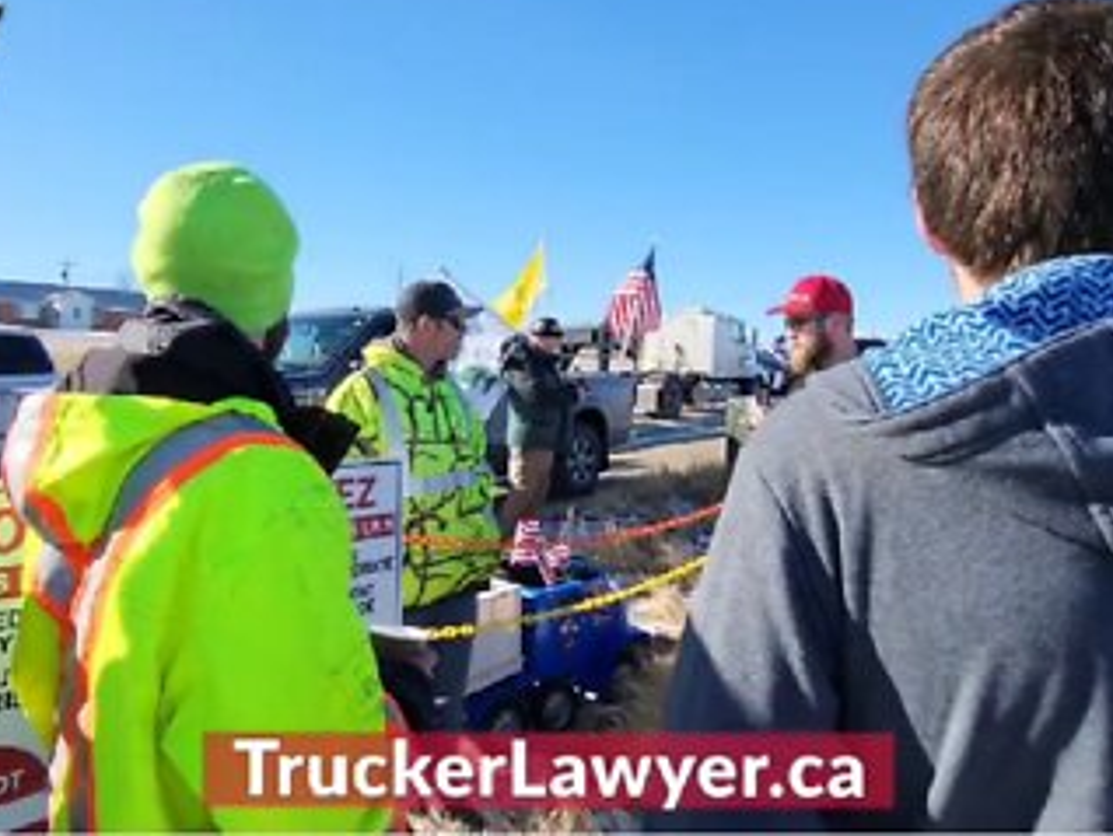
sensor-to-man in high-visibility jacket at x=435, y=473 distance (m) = 3.78
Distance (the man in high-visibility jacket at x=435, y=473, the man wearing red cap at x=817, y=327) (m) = 1.29
